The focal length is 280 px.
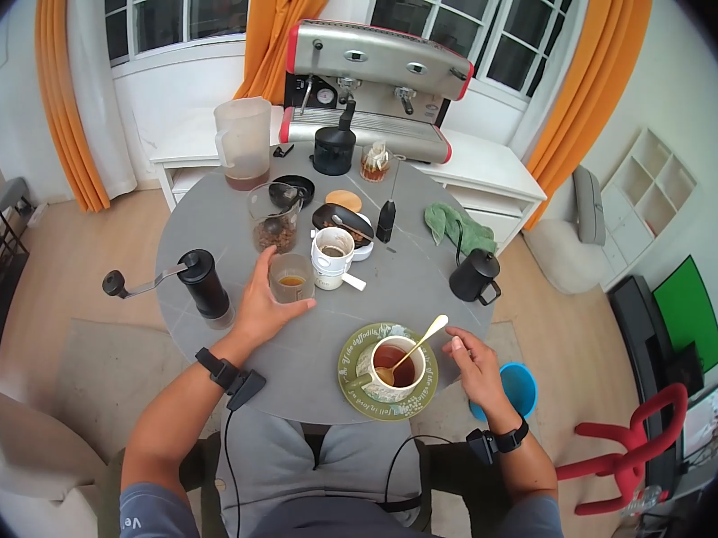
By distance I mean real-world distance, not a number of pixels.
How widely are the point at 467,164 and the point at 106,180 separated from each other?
1.973 metres

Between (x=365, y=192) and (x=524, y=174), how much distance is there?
1.052 m

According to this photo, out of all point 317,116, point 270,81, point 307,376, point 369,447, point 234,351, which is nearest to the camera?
point 234,351

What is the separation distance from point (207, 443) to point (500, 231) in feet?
5.072

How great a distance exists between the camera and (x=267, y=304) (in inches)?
14.80

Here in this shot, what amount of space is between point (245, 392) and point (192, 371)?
0.276 ft

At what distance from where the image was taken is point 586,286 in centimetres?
151.8

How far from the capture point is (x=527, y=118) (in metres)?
1.223

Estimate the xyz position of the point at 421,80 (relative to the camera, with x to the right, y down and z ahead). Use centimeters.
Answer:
(21.8, -63.2, 75.2)

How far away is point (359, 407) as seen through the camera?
1.214ft

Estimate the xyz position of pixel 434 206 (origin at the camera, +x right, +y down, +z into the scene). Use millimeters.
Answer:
(185, -151, 645)

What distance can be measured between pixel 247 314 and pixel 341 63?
2.516ft

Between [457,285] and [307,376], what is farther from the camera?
[457,285]

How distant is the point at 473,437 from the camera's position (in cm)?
34.7

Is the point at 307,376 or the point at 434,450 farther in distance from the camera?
the point at 434,450

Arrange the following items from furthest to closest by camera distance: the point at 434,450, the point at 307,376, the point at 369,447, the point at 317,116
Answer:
the point at 317,116 → the point at 434,450 → the point at 369,447 → the point at 307,376

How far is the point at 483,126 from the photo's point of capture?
1.355 meters

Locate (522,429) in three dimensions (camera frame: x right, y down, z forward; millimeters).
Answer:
(258, 247, 319)

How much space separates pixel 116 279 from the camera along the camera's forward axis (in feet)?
0.818

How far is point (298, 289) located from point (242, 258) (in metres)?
0.156

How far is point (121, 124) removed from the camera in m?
0.922

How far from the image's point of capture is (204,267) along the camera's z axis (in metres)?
0.313
